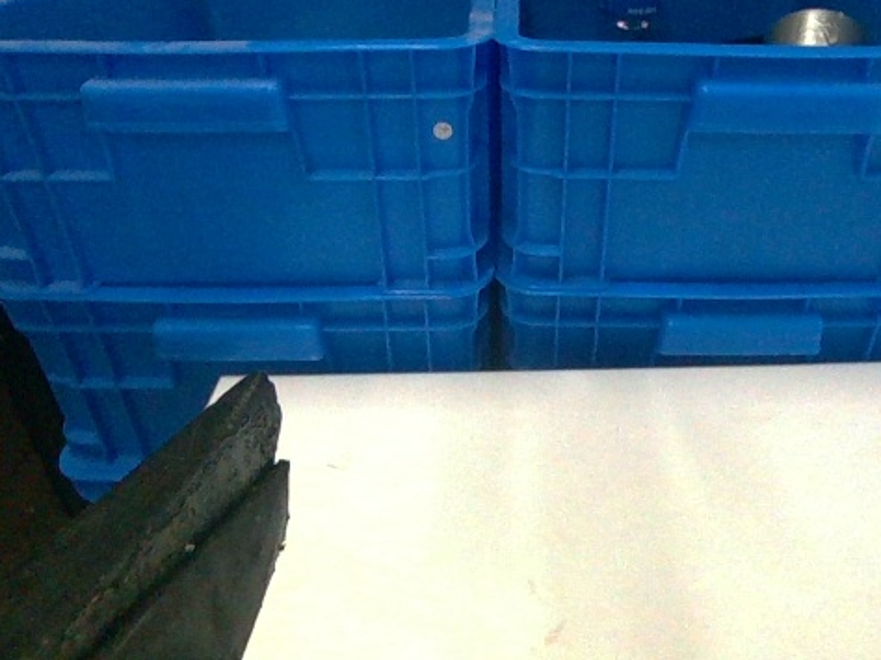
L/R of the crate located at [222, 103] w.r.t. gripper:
left
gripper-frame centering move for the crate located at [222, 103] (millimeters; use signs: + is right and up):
[-167, -70]
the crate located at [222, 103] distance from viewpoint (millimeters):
389
